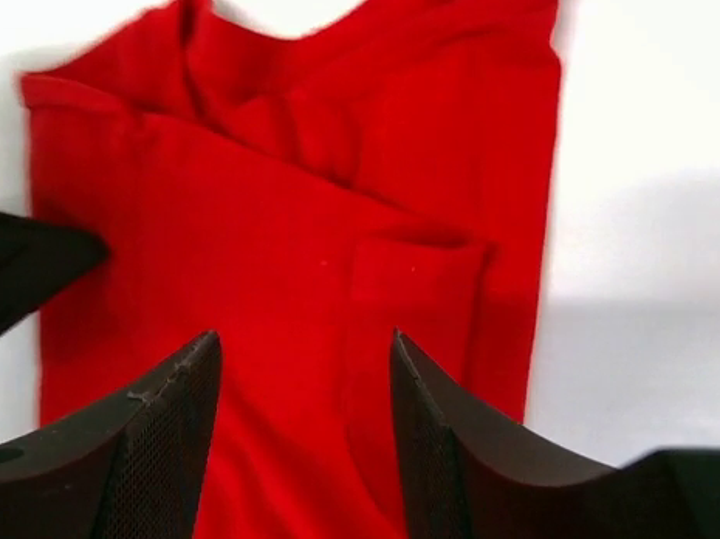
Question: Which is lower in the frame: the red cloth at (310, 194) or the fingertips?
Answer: the fingertips

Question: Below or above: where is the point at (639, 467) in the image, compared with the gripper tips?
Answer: below

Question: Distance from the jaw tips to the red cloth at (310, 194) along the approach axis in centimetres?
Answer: 9.6cm

